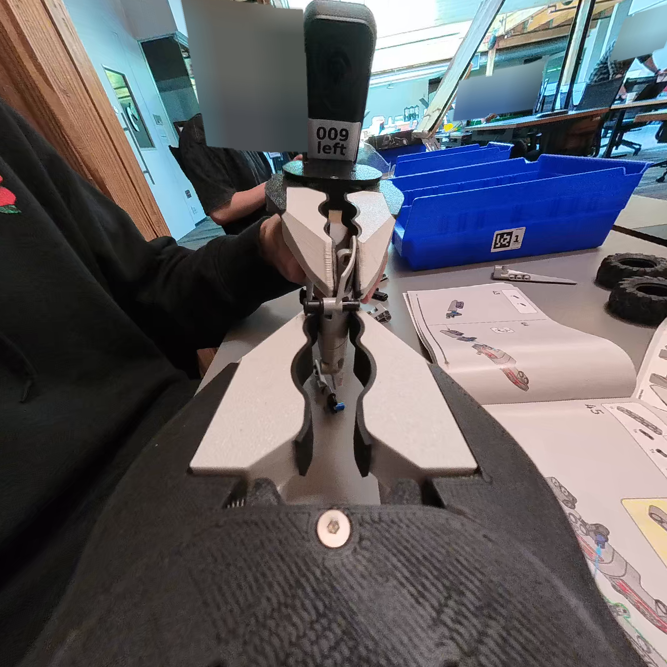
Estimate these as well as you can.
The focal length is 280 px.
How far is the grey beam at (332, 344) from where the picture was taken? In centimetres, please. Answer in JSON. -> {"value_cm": 13.3}
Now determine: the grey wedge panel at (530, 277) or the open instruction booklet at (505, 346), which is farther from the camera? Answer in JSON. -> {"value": "grey wedge panel"}
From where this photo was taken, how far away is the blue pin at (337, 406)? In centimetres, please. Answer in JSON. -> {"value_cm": 21.9}
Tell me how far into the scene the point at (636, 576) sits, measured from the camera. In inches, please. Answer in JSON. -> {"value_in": 4.9}
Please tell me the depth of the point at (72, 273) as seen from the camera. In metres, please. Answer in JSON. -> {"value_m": 0.249}
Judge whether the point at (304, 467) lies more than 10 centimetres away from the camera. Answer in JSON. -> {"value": false}
